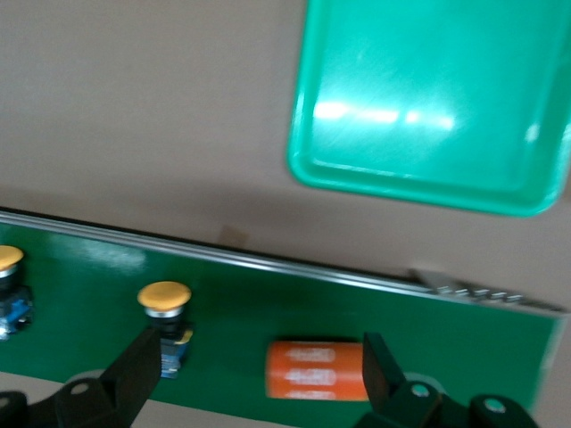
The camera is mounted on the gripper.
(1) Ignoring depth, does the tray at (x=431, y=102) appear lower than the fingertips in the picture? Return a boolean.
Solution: false
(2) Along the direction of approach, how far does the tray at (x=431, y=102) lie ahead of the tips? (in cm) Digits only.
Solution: 18.2
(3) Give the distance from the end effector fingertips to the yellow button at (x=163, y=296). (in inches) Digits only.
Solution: 6.1
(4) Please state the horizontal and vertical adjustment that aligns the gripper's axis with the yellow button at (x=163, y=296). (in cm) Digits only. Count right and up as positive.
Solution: -9.2, -2.3
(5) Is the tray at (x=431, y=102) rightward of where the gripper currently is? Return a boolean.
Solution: true
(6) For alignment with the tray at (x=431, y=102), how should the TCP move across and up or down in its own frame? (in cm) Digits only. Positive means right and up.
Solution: 15.0, 14.8
